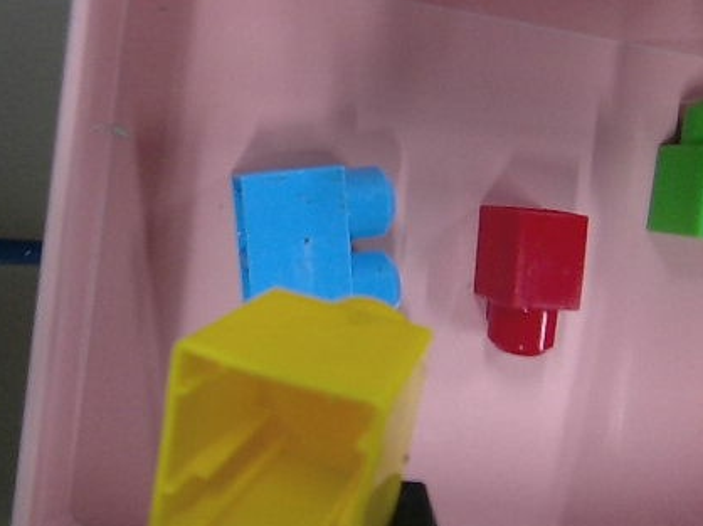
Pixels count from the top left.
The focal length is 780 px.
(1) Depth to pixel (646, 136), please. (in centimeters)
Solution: Approx. 36.4 centimeters.
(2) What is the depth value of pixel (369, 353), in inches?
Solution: Approx. 5.1 inches.
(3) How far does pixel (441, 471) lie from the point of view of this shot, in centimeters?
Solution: Approx. 36.1 centimeters.
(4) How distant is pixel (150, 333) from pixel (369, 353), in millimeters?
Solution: Approx. 201 millimeters.
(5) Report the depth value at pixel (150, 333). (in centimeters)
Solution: Approx. 31.3 centimeters.
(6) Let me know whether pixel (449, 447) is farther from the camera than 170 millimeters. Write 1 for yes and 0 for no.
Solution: 1
